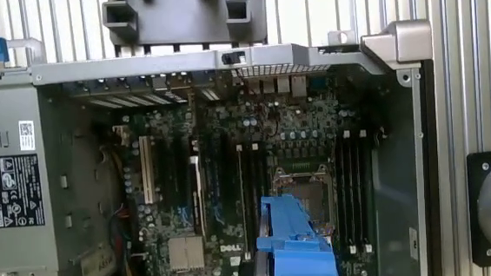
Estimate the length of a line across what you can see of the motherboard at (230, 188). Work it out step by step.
Physical size ≈ 32.0 cm
Opposite edges: (127, 194), (371, 181)
Size in pixels = √((371 − 127)² + (194 − 181)²) = 244 px
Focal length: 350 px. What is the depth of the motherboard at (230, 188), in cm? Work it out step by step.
Distance from the camera = focal length × physical size ÷ size in pixels = 350 × 32.0 ÷ 244 = 45.9 cm
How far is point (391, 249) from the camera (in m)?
0.407
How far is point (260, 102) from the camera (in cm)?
44.3
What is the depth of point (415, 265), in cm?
33.7
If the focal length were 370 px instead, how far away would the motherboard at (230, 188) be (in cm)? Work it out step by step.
Distance from the camera = focal length × physical size ÷ size in pixels = 370 × 32.0 ÷ 244 = 48.5 cm
